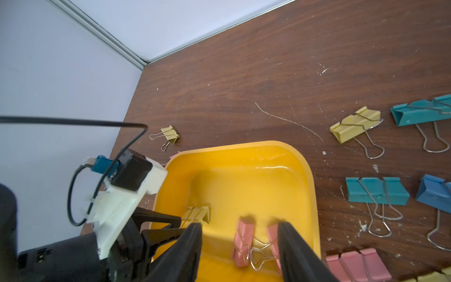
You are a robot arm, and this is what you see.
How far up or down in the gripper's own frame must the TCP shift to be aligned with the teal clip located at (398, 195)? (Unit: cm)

The gripper should go 3.1 cm down.

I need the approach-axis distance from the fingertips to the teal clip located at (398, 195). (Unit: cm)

Around 6.2 cm forward.

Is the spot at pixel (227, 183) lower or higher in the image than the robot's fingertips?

The spot at pixel (227, 183) is higher in the image.

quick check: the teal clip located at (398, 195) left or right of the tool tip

My answer: right.

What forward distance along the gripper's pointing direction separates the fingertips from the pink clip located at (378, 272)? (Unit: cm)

2.3 cm ahead.

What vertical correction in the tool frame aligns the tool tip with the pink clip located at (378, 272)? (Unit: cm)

8.8 cm down in the tool frame.

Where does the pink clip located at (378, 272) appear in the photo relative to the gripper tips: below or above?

The pink clip located at (378, 272) appears below the gripper tips in the photo.

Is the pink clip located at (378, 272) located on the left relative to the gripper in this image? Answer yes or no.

No

